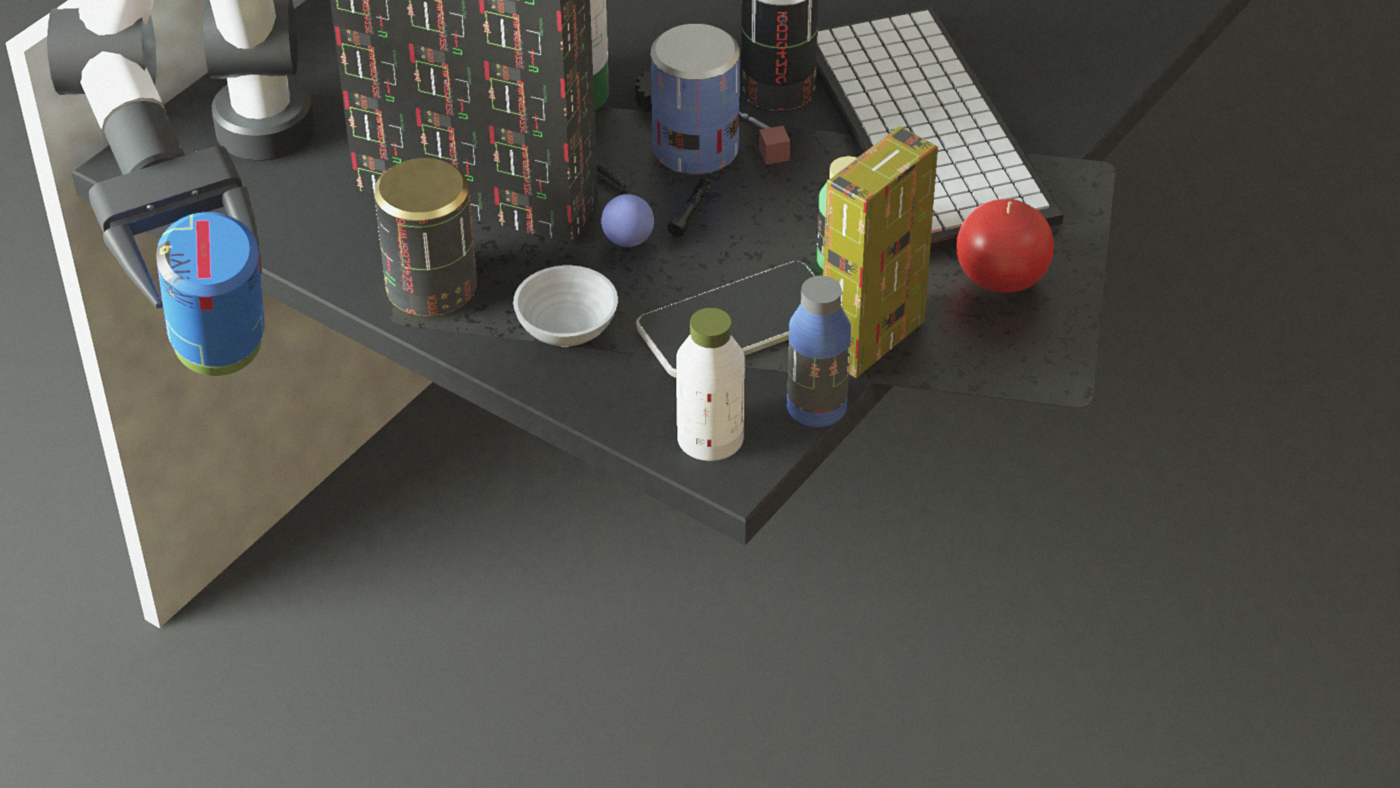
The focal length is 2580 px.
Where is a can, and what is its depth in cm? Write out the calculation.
Location: (695, 98)
Opposite edges: (695, 24), (695, 174)
Apparent span = 174 - 24 = 150 px
Real span ≈ 12.6 cm
Depth = focal length * real span / apparent span = 2580 * 12.6 / 150 = 216.7 cm
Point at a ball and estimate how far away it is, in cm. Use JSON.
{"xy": [627, 220], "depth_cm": 209.9}
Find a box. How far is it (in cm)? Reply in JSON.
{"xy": [882, 241], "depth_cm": 194.1}
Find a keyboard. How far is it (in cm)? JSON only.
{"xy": [933, 105], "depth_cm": 223.3}
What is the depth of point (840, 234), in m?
1.933
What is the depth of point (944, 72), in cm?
227.1
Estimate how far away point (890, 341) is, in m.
2.034
